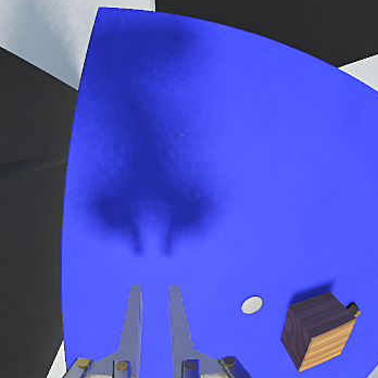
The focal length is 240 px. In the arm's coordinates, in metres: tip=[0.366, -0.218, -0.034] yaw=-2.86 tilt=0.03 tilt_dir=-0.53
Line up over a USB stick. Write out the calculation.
USB stick: at (353, 308)
Spot straight below the gripper: (155, 261)
Gap right in the image ≈ 0.228 m
Gap up in the image ≈ -0.090 m
Image right, in the arm's axes = (cos(yaw), sin(yaw)) = (cos(-2.86), sin(-2.86)) = (-0.961, -0.278)
Image up, in the arm's axes = (-sin(yaw), cos(yaw)) = (0.278, -0.961)
Move = gap right × image right + gap up × image up = 0.228 × (-0.961, -0.278) + (-0.090) × (0.278, -0.961) = (-0.244, 0.023) m
Goal = tip + move = (0.366, -0.218) + (-0.244, 0.023) = (0.122, -0.195) m
Distance to move = √((-0.244)² + 0.023²) = 0.245 m
Already lined up (within 0.02 m)? 0.245 ≥ 0.02, so no
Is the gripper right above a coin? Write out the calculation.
Coin: at (251, 304)
Spot straight below the gripper: (155, 261)
Gap right in the image ≈ 0.084 m
Gap up in the image ≈ -0.049 m
Image right, in the arm's axes = (cos(yaw), sin(yaw)) = (cos(-2.86), sin(-2.86)) = (-0.961, -0.278)
Image up, in the arm's axes = (-sin(yaw), cos(yaw)) = (0.278, -0.961)
Move = gap right × image right + gap up × image up = 0.084 × (-0.961, -0.278) + (-0.049) × (0.278, -0.961) = (-0.094, 0.024) m
Goal = tip + move = (0.366, -0.218) + (-0.094, 0.024) = (0.272, -0.194) m
Distance to move = √((-0.094)² + 0.024²) = 0.097 m
Lined up (within 0.02 m)? 0.097 ≥ 0.02, so no
